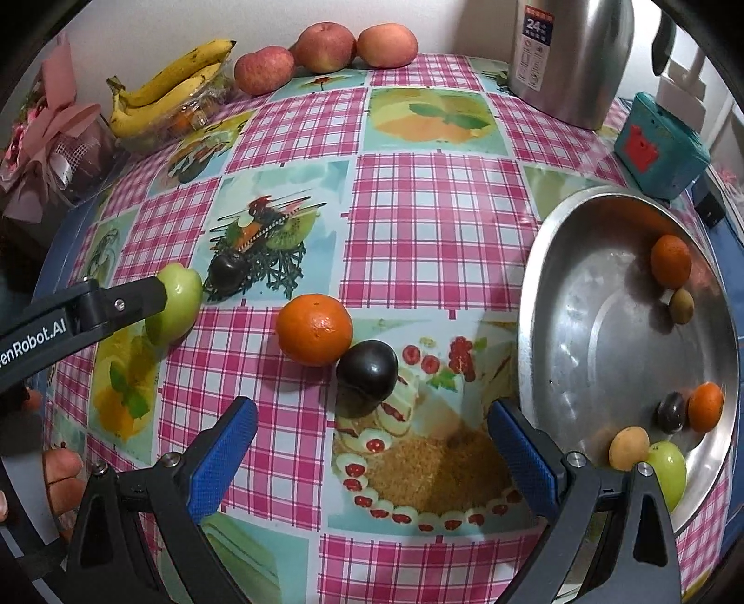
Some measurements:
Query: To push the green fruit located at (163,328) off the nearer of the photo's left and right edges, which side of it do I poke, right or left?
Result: right
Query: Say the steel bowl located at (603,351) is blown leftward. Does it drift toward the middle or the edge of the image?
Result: the middle
